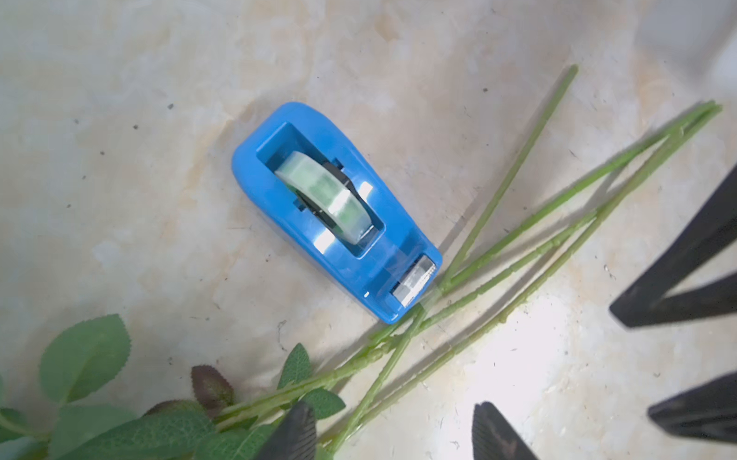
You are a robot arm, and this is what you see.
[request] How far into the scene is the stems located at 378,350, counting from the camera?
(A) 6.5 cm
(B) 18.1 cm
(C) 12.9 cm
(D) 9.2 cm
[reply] B
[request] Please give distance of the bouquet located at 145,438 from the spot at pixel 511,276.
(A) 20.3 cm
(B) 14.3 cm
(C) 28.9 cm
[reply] A
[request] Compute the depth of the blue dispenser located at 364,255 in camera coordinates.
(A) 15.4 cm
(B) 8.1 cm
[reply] A
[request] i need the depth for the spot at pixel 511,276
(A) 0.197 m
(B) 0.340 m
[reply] A
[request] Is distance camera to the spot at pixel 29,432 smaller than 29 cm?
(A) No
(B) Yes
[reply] B
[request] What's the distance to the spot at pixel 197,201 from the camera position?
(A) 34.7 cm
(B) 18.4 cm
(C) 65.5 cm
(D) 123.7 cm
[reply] B
